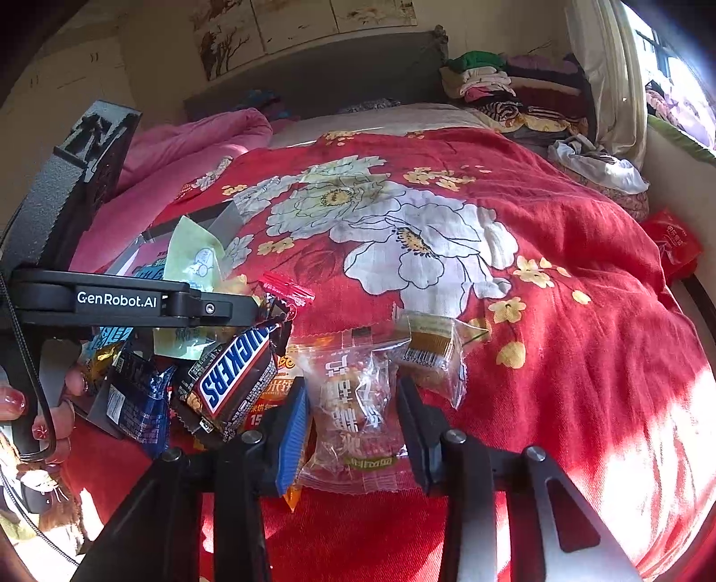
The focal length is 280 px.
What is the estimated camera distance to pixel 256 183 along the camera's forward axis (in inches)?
17.94

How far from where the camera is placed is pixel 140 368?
0.14m

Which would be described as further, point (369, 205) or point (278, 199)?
point (278, 199)

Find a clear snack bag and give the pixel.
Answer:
(353, 403)

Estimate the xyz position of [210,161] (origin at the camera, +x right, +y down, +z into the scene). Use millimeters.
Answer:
(-412, -434, 618)

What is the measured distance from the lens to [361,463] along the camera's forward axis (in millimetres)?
96

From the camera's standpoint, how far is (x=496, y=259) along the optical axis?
18.0 cm

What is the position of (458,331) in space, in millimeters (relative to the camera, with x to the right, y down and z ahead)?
(50, 9, 127)

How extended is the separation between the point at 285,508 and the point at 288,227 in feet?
0.81

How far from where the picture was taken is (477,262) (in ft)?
0.59

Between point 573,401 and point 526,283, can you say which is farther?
point 526,283

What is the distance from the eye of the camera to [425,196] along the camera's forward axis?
0.23 meters

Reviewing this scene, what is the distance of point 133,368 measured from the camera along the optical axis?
0.14m

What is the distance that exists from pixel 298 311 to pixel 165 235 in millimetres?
344

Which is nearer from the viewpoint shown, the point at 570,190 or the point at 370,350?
the point at 370,350

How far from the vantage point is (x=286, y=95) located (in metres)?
1.50

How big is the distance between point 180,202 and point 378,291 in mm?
557

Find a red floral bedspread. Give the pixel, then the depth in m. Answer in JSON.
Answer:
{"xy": [448, 233], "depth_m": 0.194}

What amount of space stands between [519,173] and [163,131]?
110.2cm
